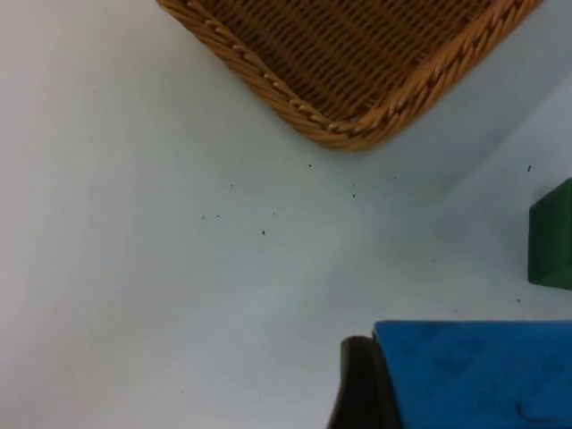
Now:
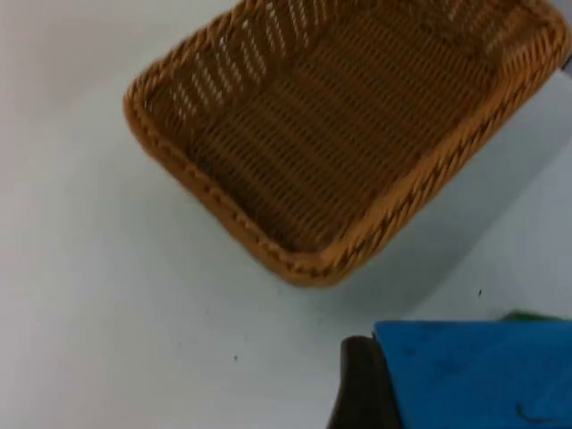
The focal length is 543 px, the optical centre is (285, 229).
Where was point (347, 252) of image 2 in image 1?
[388, 113]
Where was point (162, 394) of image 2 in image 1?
[186, 271]
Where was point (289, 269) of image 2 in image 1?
[323, 129]
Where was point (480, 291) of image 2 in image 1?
[529, 167]
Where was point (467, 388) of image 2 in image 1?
on the gripper
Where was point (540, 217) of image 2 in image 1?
out of view
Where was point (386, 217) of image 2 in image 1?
[433, 76]
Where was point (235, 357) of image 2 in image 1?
[262, 236]
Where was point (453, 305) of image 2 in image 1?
[499, 183]
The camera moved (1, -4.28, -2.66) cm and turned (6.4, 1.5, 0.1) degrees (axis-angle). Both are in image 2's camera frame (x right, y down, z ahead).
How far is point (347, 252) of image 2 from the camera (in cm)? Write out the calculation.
Match in image 1: (388, 113)
Lens distortion: small
Corrected for the turn = (388, 113) rotated by (-6.4, -1.5, -0.1) degrees = (372, 175)
Shift in y = 175 − 252 = -77 px
Pixels from centre = 175 − 229 = -54 px
Depth = (focal length × move down − pixels from centre × move ahead) / shift = (543 × (-4.28) − (-54) × (-2.66)) / (-77) = (-2324.04 − 143.64) / (-77) = -2467.68 / (-77) = 32.0 cm
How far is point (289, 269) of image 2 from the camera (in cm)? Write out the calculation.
Match in image 1: (323, 129)
Lens distortion: small
Corrected for the turn = (323, 129) rotated by (-6.4, -1.5, -0.1) degrees = (308, 191)
Shift in y = 191 − 269 = -78 px
Pixels from centre = 191 − 229 = -38 px
Depth = (focal length × move down − pixels from centre × move ahead) / shift = (543 × (-4.28) − (-38) × (-2.66)) / (-78) = (-2324.04 − 101.08) / (-78) = -2425.12 / (-78) = 31.1 cm
